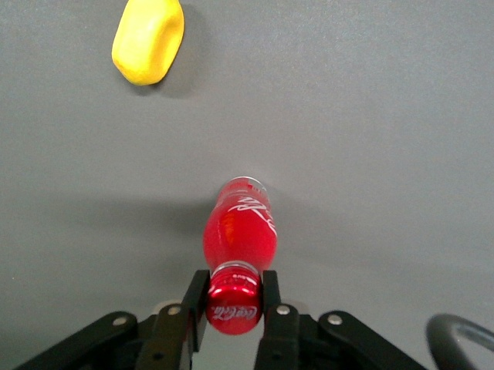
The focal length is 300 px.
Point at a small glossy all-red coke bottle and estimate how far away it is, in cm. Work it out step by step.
Pixel: (239, 242)
Endpoints: (204, 255), (274, 255)
Apparent size = 274 - 204 = 70 px
Physical size ≈ 4.2 cm
Depth = focal length × physical size / apparent size = 300 × 4.2 / 70 = 18.0 cm
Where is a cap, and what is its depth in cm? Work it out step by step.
Pixel: (234, 308)
Endpoints: (234, 261), (234, 334)
Apparent size = 334 - 261 = 73 px
Physical size ≈ 3.2 cm
Depth = focal length × physical size / apparent size = 300 × 3.2 / 73 = 13.2 cm
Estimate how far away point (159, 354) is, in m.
0.08
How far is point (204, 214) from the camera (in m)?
0.31
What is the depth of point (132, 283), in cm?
32.9
